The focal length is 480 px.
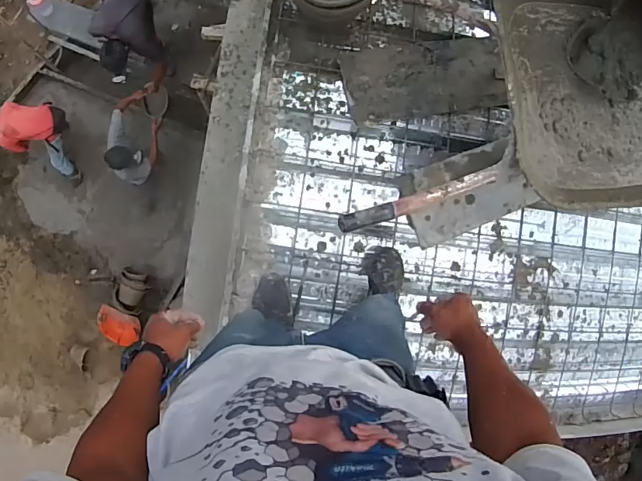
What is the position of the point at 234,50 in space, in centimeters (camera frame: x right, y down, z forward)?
(-33.4, -74.5, 174.3)

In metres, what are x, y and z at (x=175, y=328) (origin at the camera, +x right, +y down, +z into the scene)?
(-0.211, 0.134, 0.672)

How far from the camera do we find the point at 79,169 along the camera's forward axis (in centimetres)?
402.5

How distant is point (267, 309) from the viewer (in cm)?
137.4

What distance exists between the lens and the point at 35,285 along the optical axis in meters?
3.971

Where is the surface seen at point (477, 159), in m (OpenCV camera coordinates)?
(0.508, -0.248, 1.459)

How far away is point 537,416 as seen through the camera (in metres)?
0.467

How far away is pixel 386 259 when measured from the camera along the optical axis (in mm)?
1421

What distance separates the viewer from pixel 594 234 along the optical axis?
1.511 meters

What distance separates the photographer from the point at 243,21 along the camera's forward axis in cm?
172.7

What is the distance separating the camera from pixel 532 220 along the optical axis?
1505 mm

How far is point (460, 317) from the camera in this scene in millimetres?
665
